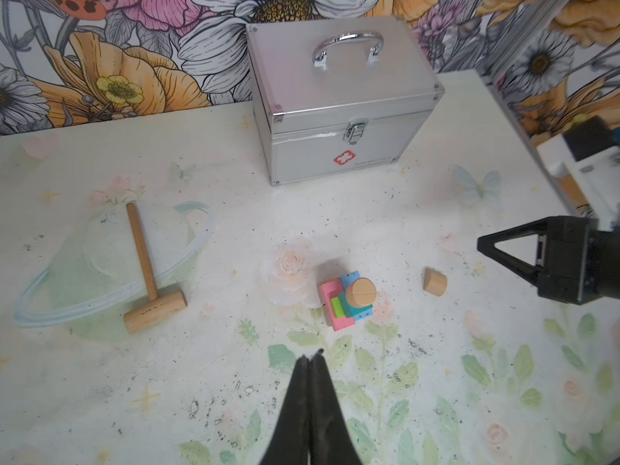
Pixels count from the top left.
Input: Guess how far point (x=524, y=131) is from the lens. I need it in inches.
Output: It's roughly 24.5 in from the lens.
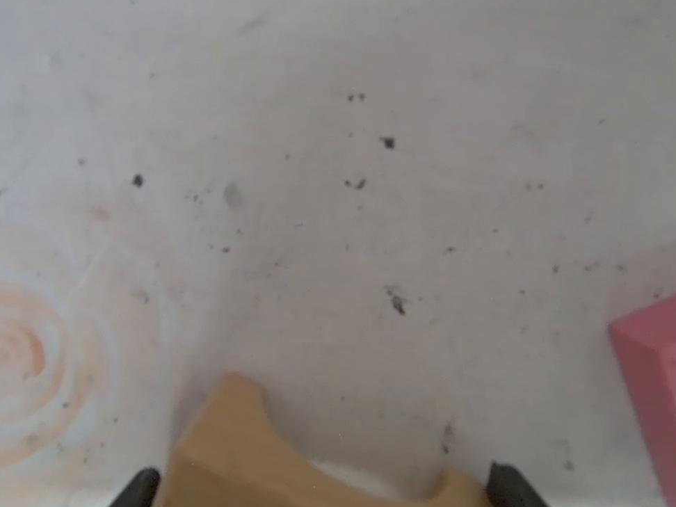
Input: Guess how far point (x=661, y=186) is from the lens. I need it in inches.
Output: It's roughly 3.8 in from the lens.
